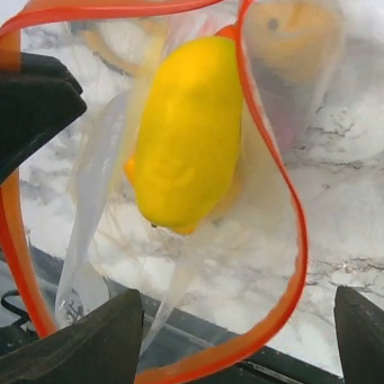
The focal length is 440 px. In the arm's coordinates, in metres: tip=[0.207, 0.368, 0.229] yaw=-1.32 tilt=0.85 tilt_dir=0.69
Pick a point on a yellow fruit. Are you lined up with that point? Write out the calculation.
Yellow fruit: at (187, 126)
Spot straight below the gripper: (367, 234)
Offset right in the picture ≈ -0.073 m
Offset up in the picture ≈ 0.070 m
Picture right, in the arm's axes = (cos(yaw), sin(yaw)) = (cos(-1.32), sin(-1.32)) = (0.248, -0.969)
Picture up, in the arm's axes = (-sin(yaw), cos(yaw)) = (0.969, 0.248)
Move = offset right × picture right + offset up × picture up = -0.073 × (0.248, -0.969) + 0.070 × (0.969, 0.248) = (0.050, 0.088) m
Goal = tip + move = (0.207, 0.368) + (0.050, 0.088) = (0.257, 0.456) m
Distance to move = √(0.050² + 0.088²) = 0.101 m
Lined up (within 0.02 m)? 0.101 ≥ 0.02, so no
